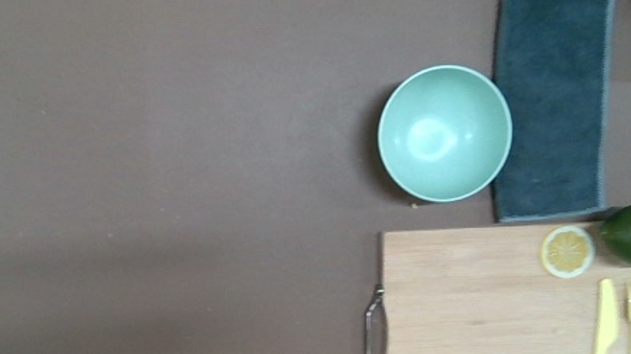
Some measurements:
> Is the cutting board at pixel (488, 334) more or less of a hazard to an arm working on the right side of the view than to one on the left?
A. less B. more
B
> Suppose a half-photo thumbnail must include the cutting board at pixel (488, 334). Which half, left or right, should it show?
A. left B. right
B
